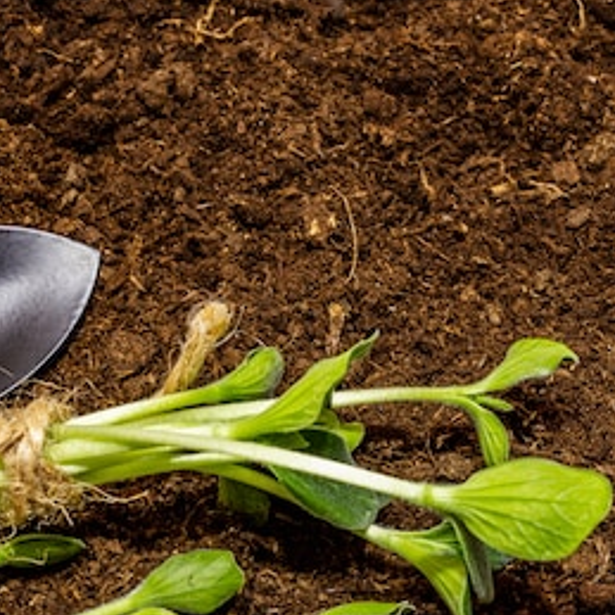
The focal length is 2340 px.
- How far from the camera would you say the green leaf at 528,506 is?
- 44.8 cm
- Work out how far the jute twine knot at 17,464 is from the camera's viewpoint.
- 47.2 cm
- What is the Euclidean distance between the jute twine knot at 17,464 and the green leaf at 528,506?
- 10.3 cm
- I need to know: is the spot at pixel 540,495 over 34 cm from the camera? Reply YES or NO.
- YES
